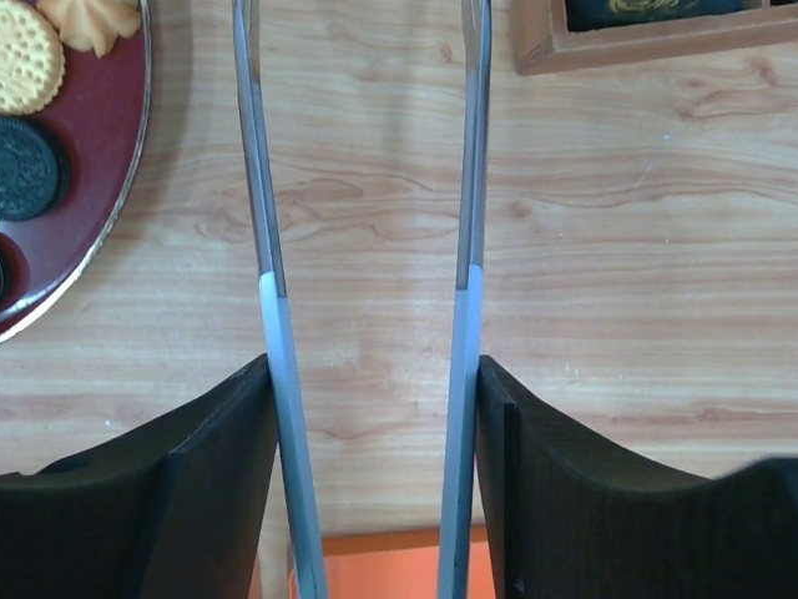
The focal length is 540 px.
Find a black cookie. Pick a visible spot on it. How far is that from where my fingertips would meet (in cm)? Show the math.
Where the fingertips would meet: at (376, 367), depth ≈ 14.9 cm
Black cookie: at (11, 171), depth ≈ 23.6 cm
Ahead = object depth - fingertip depth = 23.6 - 14.9 = 8.7 cm
Right of the fingertips ≈ -16.6 cm
Down from the fingertips ≈ -7.5 cm
Straight-line distance = √(ahead² + right² + down²) = √(8.7² + (-16.6)² + (-7.5)²) = 20.2 cm
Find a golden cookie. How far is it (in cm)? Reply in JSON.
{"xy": [0, 44], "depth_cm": 22.9}
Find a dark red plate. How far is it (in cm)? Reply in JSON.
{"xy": [96, 115], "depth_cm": 24.5}
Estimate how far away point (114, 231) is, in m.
0.260
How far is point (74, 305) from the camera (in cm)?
26.5
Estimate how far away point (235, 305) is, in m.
0.270
